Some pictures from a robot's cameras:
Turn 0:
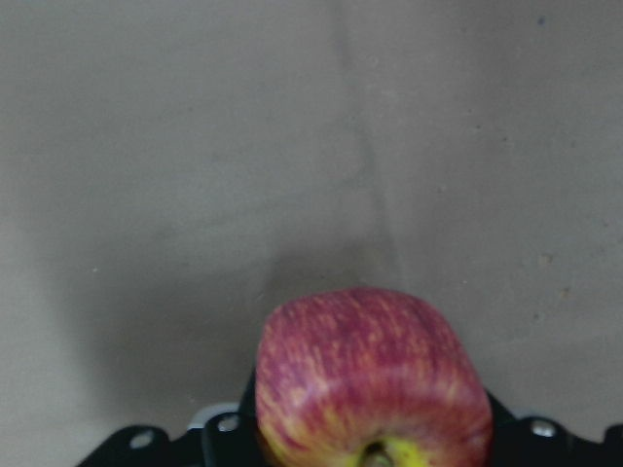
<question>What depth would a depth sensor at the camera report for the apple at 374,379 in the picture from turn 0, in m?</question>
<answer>0.106 meters.</answer>
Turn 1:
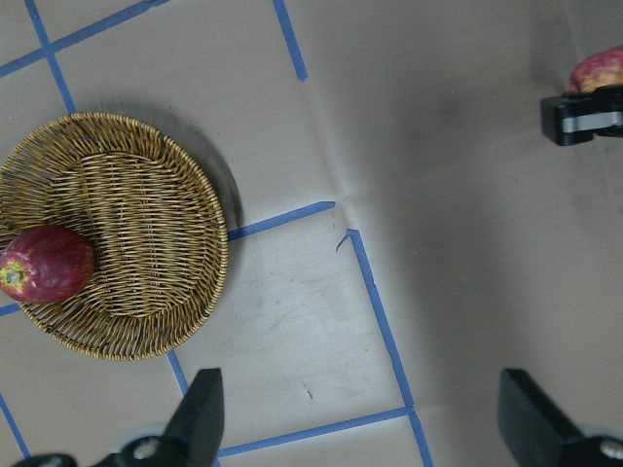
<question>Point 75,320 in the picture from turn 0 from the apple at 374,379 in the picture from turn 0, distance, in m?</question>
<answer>0.127 meters.</answer>
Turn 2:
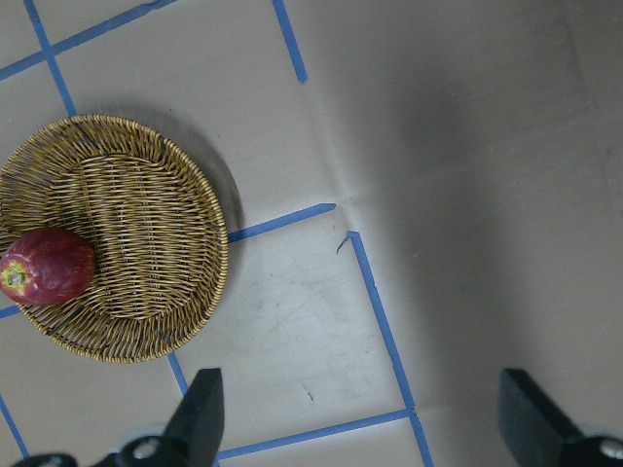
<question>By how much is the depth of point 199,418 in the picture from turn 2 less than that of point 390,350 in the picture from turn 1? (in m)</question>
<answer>0.362 meters.</answer>
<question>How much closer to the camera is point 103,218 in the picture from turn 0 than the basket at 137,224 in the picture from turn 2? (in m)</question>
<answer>0.305 meters.</answer>
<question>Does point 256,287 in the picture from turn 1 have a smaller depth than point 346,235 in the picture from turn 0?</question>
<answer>No.</answer>
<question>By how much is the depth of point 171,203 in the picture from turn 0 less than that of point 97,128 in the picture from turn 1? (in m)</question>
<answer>0.271 meters.</answer>
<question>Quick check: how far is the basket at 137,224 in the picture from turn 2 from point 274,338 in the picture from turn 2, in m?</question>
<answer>0.187 meters.</answer>
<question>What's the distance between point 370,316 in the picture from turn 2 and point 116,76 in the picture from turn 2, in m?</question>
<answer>0.353 meters.</answer>
